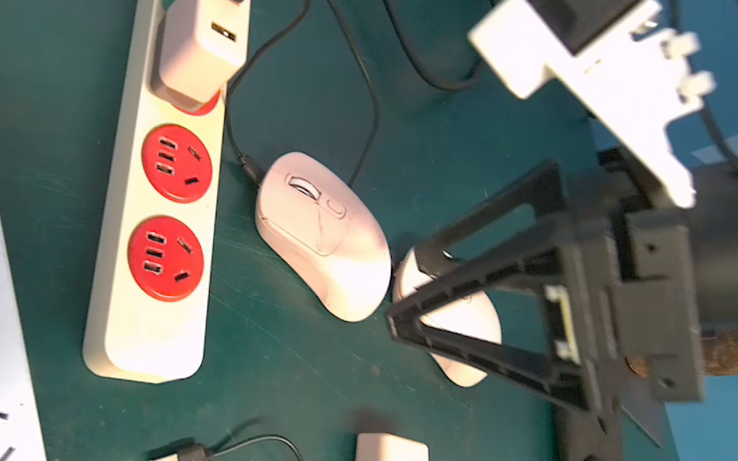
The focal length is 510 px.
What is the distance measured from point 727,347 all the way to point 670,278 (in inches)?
16.91

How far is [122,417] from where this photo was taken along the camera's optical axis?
20.4 cm

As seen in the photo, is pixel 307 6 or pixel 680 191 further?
pixel 307 6

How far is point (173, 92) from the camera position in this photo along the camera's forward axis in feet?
0.711

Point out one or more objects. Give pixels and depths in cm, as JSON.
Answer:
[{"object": "pink charger", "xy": [195, 46], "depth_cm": 19.5}, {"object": "beige power strip", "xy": [148, 337], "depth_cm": 19.3}]

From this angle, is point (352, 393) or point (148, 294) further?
point (352, 393)

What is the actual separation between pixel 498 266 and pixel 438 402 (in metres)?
0.190

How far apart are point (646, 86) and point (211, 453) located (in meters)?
0.219

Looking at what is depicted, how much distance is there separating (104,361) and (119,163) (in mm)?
83

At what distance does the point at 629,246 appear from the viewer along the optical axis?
19.5 cm

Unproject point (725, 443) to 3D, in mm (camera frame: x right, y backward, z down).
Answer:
(372, -652, 218)

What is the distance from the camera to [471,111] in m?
0.490

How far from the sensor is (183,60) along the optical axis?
0.655 ft

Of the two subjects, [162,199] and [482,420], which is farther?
[482,420]

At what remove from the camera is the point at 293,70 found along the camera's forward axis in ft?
1.100

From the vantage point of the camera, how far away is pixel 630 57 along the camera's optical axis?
186 mm

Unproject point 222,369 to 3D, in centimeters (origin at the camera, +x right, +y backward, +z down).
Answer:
(-7.6, -24.7, 6.7)

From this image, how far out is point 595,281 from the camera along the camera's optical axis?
0.609ft
